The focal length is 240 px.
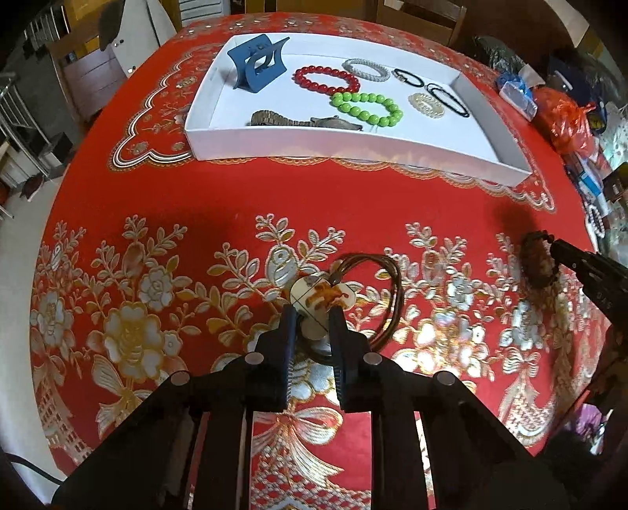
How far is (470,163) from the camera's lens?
0.172m

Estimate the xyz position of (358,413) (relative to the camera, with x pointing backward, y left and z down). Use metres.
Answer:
(-0.119, -0.028, 0.092)

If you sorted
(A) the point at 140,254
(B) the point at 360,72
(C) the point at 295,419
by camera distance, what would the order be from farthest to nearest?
1. (B) the point at 360,72
2. (A) the point at 140,254
3. (C) the point at 295,419

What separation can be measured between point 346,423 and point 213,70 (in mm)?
304

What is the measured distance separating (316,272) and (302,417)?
8.7cm

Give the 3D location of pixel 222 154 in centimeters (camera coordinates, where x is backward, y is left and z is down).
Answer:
(-16.0, 6.6, -7.6)

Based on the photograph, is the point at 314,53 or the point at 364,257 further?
the point at 314,53

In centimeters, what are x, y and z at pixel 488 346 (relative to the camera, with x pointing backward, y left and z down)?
(-14.0, -13.7, 6.9)

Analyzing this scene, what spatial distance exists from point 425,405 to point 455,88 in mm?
417

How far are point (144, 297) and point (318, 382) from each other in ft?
0.392

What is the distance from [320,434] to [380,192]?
6.63 inches

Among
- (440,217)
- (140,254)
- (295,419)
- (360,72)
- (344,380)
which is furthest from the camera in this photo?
(360,72)

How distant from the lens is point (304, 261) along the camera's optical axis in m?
0.146

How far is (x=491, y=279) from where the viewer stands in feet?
0.521

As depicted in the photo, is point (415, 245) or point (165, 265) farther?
point (415, 245)

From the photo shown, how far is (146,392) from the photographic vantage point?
0.107m

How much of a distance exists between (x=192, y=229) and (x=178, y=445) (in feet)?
0.429

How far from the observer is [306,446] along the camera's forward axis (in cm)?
10.9

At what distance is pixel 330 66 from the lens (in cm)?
22.8

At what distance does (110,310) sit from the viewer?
0.119 metres

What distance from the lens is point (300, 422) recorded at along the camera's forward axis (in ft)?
0.375

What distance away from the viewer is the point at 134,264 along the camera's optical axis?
0.433 ft

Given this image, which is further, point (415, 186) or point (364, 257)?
point (415, 186)
